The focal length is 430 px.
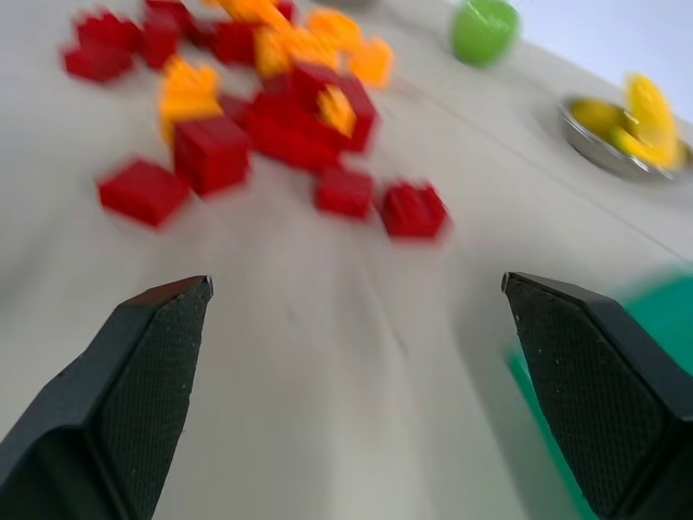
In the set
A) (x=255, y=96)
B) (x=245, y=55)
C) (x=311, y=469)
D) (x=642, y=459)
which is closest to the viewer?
(x=642, y=459)

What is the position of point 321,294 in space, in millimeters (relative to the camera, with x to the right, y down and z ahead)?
(-9, 16, 200)

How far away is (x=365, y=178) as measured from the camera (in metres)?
0.249

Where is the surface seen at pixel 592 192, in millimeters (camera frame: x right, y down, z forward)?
(207, -55, 350)

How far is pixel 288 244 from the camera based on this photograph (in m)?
0.218

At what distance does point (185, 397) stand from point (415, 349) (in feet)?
0.406

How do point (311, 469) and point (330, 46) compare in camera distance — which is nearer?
point (311, 469)

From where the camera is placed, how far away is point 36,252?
175mm

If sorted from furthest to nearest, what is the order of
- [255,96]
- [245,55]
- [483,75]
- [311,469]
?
[483,75], [245,55], [255,96], [311,469]

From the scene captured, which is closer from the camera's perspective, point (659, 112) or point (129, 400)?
point (129, 400)

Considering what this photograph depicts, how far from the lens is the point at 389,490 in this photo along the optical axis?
14.4 cm

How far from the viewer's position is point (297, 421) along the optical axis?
0.153 m

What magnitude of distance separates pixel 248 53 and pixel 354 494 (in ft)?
1.030

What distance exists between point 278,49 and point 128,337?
0.995 feet

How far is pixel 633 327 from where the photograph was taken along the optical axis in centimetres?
7.0

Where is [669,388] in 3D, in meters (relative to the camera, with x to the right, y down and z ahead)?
(0.046, 0.018, 0.059)

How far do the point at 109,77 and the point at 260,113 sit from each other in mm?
108

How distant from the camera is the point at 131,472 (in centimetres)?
6.3

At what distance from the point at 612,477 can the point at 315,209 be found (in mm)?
195

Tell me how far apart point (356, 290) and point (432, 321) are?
39 millimetres

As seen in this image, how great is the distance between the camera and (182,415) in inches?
3.24

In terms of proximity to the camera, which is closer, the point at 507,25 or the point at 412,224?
the point at 412,224

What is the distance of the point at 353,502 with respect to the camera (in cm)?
13.8
